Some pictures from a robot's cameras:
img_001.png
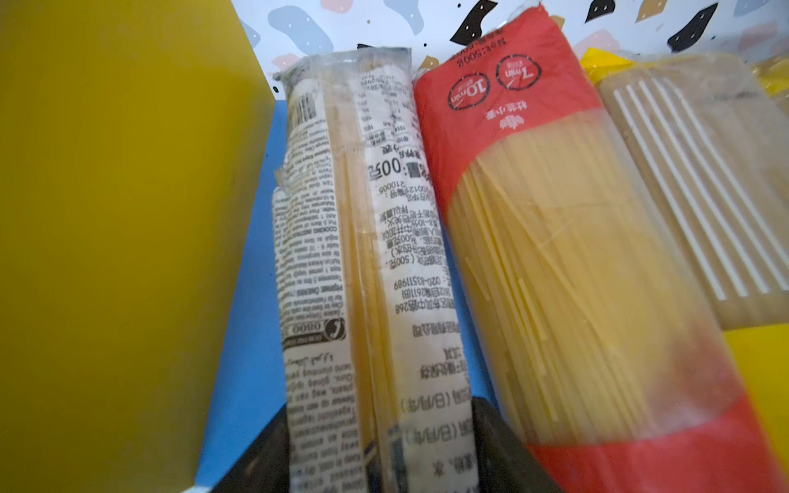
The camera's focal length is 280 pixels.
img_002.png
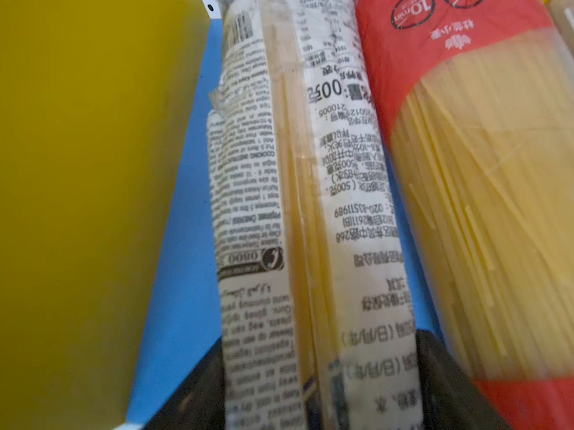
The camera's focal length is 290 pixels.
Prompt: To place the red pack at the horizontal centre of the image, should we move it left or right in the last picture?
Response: left

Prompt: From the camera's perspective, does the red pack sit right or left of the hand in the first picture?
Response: right

